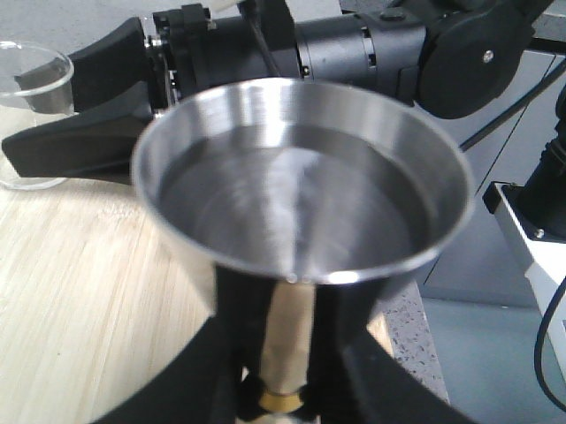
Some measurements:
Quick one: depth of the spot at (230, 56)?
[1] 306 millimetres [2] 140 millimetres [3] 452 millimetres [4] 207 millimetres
4
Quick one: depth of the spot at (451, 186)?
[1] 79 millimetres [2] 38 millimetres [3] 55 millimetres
1
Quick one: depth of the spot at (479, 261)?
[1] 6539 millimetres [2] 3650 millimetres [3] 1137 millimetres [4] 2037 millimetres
3
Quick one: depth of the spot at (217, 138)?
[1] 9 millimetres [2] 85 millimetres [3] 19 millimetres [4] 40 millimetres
2
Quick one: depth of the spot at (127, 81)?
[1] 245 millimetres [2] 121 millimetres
1
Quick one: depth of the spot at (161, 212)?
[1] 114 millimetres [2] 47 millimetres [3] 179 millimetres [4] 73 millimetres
4
